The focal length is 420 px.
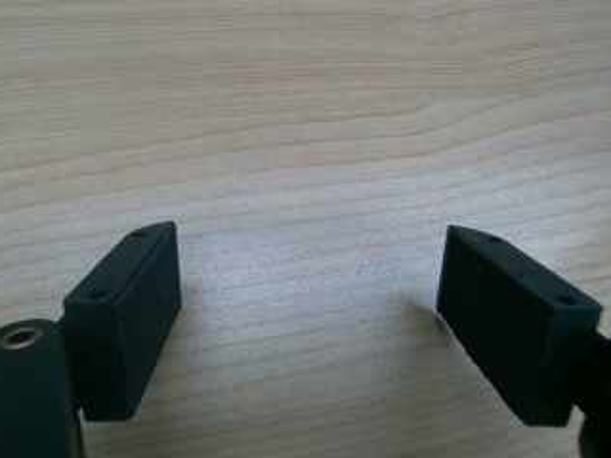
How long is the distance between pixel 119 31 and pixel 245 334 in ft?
0.421

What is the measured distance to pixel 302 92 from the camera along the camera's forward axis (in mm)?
147

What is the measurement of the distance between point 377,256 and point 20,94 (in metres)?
0.130

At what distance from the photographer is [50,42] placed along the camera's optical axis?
14.7 cm

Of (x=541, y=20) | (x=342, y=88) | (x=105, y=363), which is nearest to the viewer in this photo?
(x=105, y=363)

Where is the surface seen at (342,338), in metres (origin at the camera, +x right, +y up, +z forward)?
(0.009, -0.028, 0.105)

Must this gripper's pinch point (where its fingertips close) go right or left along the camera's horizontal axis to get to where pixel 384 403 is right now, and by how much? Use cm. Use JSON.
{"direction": "right", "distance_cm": 1.8}

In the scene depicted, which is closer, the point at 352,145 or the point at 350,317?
the point at 350,317

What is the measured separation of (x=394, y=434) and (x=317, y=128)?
0.093m

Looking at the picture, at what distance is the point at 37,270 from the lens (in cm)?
10.5

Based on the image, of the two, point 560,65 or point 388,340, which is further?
point 560,65

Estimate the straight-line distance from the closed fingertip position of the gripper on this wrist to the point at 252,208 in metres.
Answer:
0.022

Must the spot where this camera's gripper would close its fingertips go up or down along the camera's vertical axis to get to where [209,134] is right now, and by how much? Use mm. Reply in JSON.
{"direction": "up", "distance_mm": 38}

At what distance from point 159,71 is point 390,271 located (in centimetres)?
10.7

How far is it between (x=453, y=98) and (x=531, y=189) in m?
0.043

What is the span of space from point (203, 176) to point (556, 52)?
149 millimetres

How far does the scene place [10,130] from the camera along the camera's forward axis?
0.126m

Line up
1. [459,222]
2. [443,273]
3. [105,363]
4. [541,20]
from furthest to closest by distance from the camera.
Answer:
1. [541,20]
2. [459,222]
3. [443,273]
4. [105,363]

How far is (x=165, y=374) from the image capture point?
0.315ft

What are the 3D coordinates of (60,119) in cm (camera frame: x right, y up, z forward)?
(-8.1, 3.6, 13.0)

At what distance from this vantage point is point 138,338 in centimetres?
7.1

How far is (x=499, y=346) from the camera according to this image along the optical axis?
0.252 feet

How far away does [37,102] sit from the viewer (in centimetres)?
13.3

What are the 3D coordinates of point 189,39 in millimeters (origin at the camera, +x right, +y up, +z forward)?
(-44, 73, 156)

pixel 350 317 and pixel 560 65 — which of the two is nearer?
pixel 350 317

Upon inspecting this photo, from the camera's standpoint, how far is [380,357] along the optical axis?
104 millimetres

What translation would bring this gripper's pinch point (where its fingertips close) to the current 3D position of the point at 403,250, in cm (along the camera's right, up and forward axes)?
(2.7, 0.1, 0.6)
